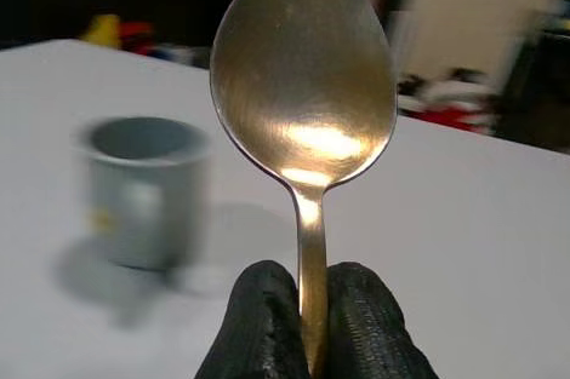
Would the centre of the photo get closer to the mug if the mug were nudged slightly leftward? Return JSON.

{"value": "no"}

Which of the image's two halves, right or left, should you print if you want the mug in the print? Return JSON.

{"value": "left"}

